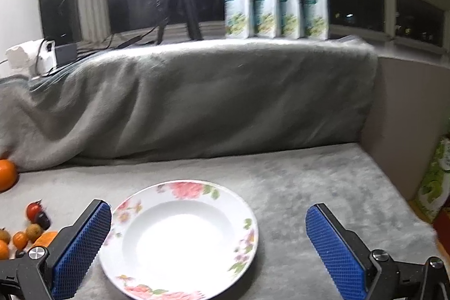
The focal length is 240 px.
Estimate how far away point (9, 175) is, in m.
0.358
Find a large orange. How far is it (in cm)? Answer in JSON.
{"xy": [5, 170], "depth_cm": 35.2}
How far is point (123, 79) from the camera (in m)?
0.354
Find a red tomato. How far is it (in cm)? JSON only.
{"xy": [33, 208], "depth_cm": 28.7}
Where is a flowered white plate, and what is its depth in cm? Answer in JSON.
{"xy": [180, 241], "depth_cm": 26.4}
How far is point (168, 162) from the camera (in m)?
0.418
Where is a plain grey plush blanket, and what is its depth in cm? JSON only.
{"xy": [212, 98], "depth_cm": 37.3}
